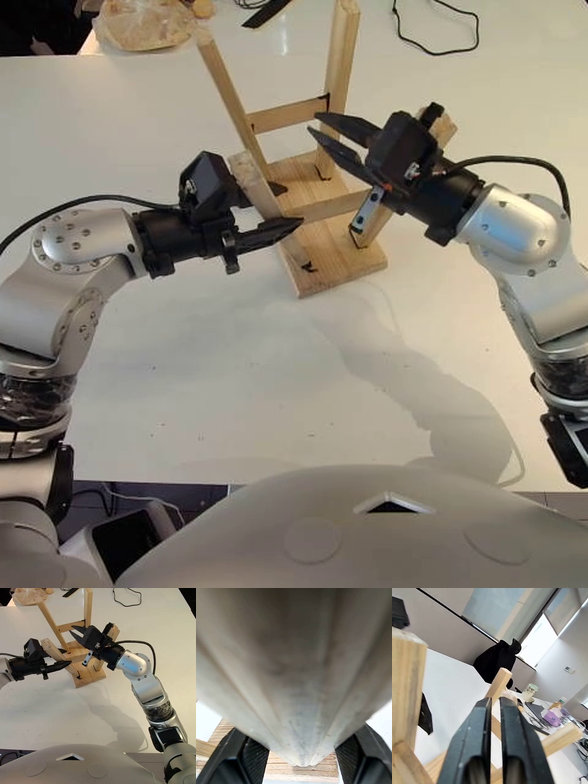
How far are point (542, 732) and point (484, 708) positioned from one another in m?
0.732

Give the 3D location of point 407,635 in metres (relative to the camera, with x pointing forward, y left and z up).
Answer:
(0.102, 0.062, 0.038)

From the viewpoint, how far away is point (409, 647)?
100 mm

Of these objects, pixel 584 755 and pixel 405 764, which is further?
pixel 584 755

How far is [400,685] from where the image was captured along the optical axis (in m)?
0.105

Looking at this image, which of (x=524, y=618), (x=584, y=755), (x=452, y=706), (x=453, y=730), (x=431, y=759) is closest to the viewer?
(x=431, y=759)

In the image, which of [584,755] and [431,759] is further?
[584,755]

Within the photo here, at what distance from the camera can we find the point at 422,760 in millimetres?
255

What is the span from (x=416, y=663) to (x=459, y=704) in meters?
0.379

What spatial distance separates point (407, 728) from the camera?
4.99 inches

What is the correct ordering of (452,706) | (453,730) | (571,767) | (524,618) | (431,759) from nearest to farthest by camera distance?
(431,759)
(453,730)
(452,706)
(571,767)
(524,618)

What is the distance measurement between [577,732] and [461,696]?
45.3 cm

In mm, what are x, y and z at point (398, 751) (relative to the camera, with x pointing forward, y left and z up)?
(110, 79, -57)

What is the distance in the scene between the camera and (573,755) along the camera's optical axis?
667 millimetres

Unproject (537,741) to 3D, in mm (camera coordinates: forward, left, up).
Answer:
(59, -23, -28)

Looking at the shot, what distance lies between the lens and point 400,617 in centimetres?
10.7

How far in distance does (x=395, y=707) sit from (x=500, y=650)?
1.282 meters

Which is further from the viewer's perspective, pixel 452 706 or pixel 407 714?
pixel 452 706

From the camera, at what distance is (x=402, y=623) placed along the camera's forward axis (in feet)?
0.368

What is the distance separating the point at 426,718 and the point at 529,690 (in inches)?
34.66

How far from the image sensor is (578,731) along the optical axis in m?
0.127

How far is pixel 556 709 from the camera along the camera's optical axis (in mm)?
868

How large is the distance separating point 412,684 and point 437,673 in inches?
19.38
